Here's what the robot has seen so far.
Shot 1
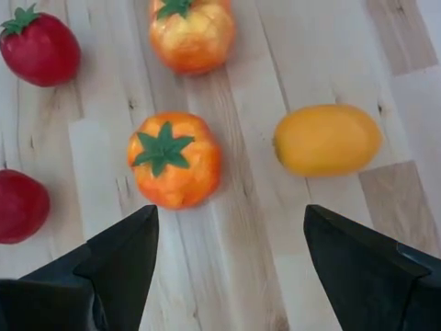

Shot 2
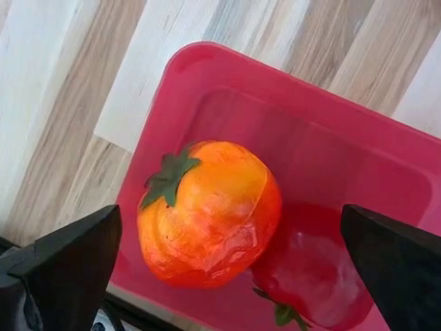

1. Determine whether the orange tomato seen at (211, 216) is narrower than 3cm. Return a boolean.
false
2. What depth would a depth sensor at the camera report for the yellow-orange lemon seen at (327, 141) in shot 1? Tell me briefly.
About 21.4cm from the camera.
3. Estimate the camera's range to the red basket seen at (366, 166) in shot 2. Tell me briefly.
Close to 19.6cm.
